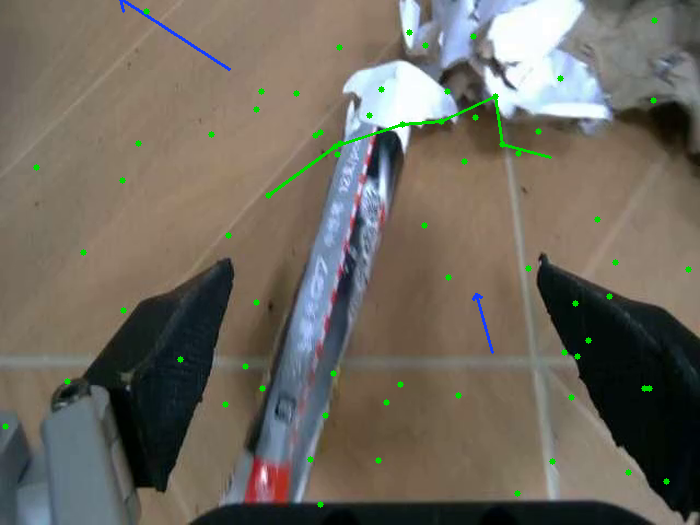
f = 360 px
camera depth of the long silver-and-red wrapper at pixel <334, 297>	5.9 inches
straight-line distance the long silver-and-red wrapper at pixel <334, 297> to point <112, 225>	5.9 inches
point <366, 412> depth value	6.4 inches
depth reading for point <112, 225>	8.2 inches
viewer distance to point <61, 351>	7.5 inches
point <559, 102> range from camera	6.8 inches
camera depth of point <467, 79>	7.3 inches
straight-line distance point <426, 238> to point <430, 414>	2.6 inches
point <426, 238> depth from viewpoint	7.2 inches
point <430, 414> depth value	6.3 inches
